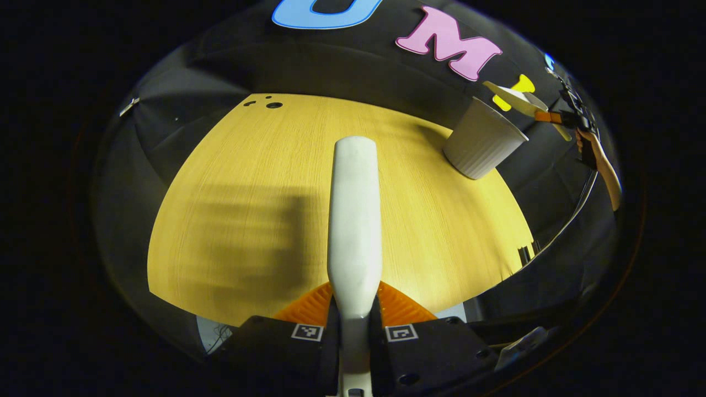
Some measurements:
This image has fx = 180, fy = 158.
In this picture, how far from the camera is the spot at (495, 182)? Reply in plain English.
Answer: It's about 53.4 centimeters away.
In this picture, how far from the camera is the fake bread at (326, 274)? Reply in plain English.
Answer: I'd need a view that shows the fake bread, and this one doesn't.
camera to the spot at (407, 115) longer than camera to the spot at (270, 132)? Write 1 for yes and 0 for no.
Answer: 1
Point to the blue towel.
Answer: This photo doesn't show any blue towel.
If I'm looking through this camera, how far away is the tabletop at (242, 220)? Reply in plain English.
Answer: 22.4 centimeters.
